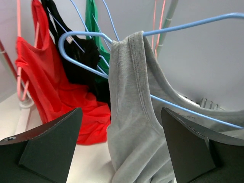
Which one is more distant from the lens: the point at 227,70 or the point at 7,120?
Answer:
the point at 227,70
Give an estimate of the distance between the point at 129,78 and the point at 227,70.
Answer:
0.630 metres
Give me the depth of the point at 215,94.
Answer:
0.725 metres
